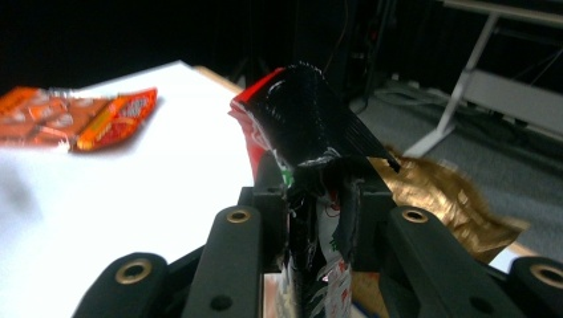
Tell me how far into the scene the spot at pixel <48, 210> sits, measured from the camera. 14 in
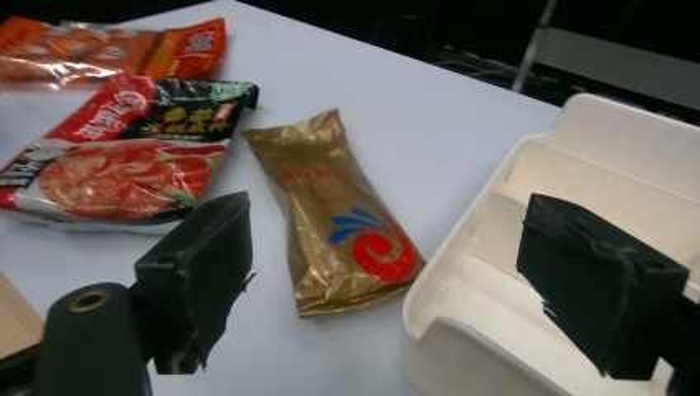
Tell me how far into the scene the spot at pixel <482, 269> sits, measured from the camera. 10 in
